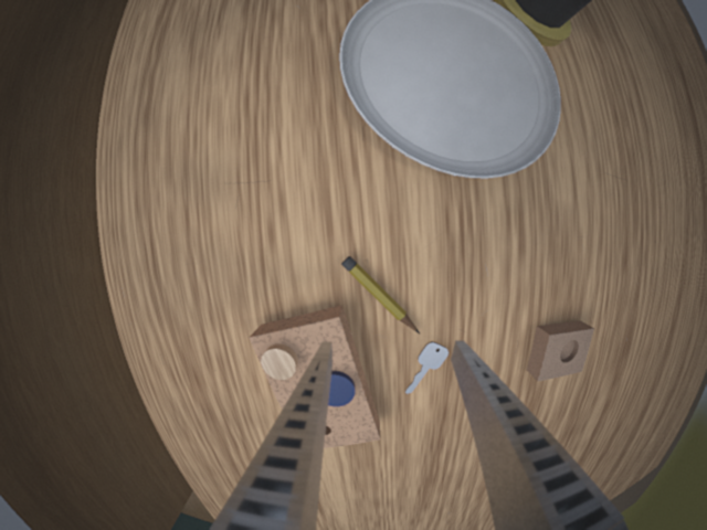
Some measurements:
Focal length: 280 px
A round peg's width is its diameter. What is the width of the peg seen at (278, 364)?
2.8 cm.

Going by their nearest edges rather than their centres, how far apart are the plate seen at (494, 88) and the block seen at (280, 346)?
12.5 cm.

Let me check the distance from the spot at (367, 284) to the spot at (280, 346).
8.3 cm.

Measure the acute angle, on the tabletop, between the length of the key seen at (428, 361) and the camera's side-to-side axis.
62 deg.

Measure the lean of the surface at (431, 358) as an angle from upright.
90 deg.

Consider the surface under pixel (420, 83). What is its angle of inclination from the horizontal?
0 deg.

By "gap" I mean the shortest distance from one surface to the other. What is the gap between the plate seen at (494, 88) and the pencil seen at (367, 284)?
8.7 cm.

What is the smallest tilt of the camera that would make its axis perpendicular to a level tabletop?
10 deg.

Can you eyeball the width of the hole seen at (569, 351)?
2.5 cm.

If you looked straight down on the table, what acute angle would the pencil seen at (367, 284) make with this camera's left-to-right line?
45 deg.

